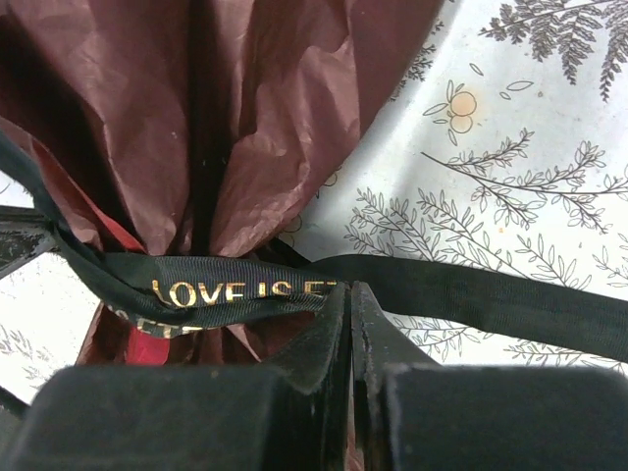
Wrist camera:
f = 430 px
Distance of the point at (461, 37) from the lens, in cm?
Around 16.5 centimetres.
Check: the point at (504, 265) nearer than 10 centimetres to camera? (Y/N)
N
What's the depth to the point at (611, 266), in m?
I'd say 0.150 metres.
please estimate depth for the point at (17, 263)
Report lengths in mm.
It's 203 millimetres away.
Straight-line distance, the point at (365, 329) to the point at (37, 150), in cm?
It comes to 13.8 centimetres.
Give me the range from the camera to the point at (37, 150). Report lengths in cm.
I'd say 16.2 centimetres.
